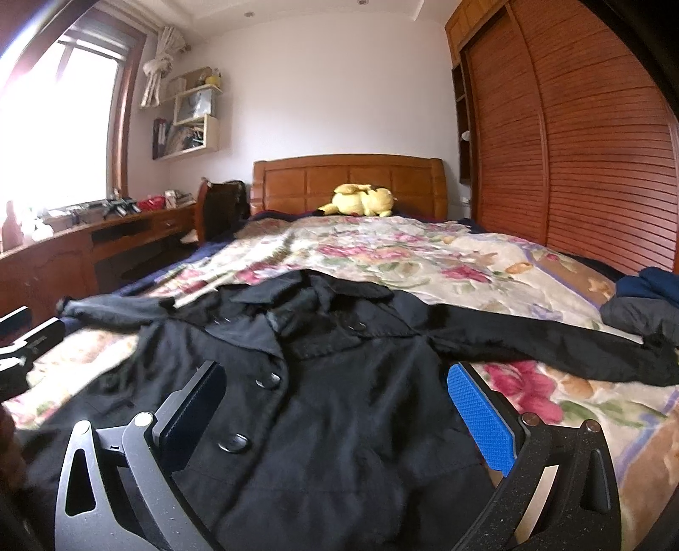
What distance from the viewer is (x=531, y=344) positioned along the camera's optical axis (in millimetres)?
237

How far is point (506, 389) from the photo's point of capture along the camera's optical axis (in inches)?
8.11

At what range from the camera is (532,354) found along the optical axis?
0.232 metres

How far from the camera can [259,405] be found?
0.207 metres

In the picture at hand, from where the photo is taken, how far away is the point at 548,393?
0.607 feet

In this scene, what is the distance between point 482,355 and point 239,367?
0.250 metres

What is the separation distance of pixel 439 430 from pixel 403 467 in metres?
0.043

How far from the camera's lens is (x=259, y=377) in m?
0.239

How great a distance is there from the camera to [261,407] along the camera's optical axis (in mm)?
204

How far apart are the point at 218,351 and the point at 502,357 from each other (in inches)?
12.21

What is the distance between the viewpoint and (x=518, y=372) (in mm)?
223

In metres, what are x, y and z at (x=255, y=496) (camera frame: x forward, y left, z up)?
(0.127, 0.050, -0.134)

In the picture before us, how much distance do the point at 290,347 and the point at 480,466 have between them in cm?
21.9

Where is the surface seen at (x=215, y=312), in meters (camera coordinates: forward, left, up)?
(0.367, 0.173, -0.040)

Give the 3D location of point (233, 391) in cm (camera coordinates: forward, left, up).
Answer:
(22.1, 9.2, -9.7)

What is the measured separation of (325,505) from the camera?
12.3 centimetres
